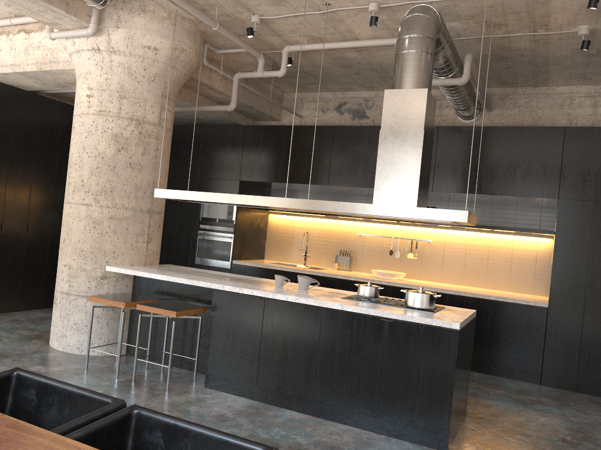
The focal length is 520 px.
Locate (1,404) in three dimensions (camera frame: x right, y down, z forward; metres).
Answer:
(-1.36, 0.82, 2.37)

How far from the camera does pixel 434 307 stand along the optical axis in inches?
170

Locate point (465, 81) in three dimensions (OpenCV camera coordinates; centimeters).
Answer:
(169, -148, 535)

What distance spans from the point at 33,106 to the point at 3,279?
2.37 meters

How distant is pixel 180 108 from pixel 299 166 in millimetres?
1828

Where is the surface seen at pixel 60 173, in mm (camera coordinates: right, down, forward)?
(-3506, -751, 7612)

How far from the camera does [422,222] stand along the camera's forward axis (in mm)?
7309

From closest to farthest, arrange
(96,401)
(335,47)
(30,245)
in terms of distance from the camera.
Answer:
1. (96,401)
2. (335,47)
3. (30,245)

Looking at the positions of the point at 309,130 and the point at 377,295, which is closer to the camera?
the point at 377,295

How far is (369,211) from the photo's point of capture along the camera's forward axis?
437 centimetres

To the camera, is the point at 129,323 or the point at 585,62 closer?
the point at 129,323

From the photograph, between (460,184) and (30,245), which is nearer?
(460,184)

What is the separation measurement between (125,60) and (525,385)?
18.6ft

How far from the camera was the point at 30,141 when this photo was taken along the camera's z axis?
23.4ft

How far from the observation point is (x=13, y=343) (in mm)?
5574

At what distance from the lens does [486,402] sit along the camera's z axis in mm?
5127

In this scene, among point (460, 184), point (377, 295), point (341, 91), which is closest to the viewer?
point (377, 295)

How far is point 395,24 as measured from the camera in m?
5.53

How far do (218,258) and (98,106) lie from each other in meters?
3.24

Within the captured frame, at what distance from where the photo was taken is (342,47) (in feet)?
19.6

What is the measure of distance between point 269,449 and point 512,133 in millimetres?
5534

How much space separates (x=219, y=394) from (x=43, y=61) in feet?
13.8

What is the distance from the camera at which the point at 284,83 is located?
8.23 meters
